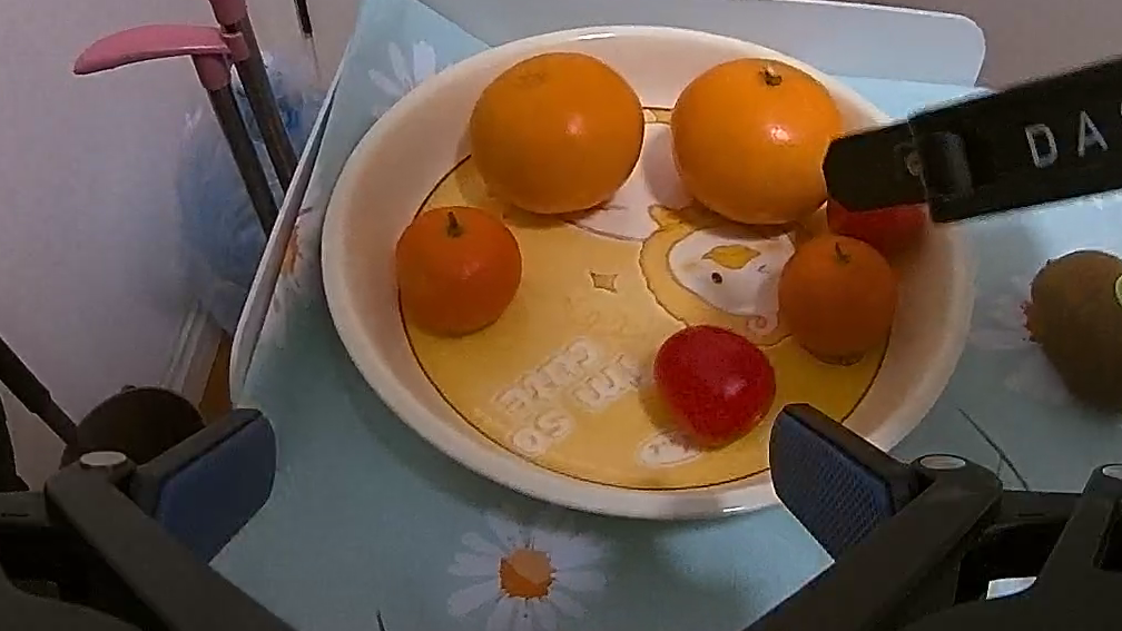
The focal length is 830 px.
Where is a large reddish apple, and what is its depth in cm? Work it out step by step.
Pixel: (715, 380)
Edge pixels: (686, 328), (745, 433)
Span in pixels = √((745 − 686)² + (433 − 328)²) = 120 px
Real span ≈ 3.4 cm
Distance = focal length × real span / span in pixels = 830 × 3.4 / 120 = 23.5 cm
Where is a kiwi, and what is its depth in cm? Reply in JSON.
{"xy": [1111, 334], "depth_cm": 21.7}
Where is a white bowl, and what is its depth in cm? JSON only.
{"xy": [412, 144], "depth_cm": 29.2}
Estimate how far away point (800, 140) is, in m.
0.258
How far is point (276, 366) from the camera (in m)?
0.227
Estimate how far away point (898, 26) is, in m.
0.333
